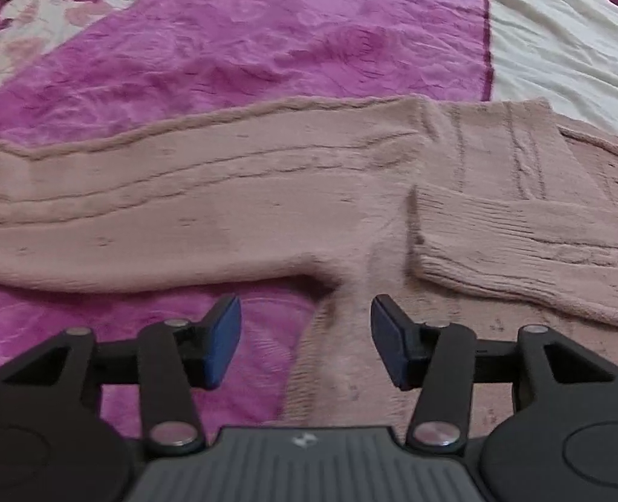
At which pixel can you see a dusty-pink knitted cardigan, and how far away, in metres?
(510, 160), 0.313 metres

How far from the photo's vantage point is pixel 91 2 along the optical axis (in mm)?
423

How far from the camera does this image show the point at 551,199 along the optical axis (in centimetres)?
29.1

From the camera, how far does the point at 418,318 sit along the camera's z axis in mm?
226

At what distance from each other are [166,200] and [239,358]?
10.5 centimetres

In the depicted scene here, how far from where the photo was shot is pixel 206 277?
0.723 ft

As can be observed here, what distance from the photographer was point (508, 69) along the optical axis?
0.413 m

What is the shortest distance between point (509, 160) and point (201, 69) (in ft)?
0.846

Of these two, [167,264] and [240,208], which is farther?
[240,208]

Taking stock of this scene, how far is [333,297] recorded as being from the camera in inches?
8.84

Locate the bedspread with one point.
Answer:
(287, 16)

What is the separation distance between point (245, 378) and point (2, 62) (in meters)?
0.384

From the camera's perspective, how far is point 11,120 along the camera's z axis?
29.2 centimetres

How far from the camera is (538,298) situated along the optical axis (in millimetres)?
231

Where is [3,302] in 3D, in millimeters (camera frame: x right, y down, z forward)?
(-170, 35, 209)

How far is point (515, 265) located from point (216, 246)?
0.561ft

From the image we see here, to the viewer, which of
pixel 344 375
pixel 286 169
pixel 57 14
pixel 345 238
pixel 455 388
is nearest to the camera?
pixel 455 388

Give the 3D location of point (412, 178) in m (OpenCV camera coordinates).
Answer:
(0.069, -0.048, 0.292)

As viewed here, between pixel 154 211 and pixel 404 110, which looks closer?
pixel 154 211
